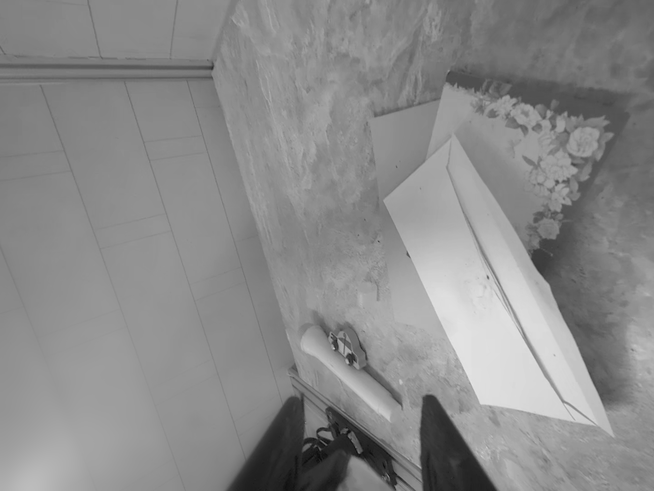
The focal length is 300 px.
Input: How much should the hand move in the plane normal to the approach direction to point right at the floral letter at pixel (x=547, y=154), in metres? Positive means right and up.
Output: (0.125, 0.046)
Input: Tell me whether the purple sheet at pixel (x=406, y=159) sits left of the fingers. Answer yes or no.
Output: No.
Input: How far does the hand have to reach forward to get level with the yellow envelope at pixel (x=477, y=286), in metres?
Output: 0.153
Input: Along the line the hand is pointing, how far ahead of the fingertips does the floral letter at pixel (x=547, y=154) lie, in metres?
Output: 0.133
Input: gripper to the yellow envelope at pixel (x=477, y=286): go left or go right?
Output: right
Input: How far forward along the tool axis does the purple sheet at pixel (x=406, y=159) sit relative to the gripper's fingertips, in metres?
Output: 0.236
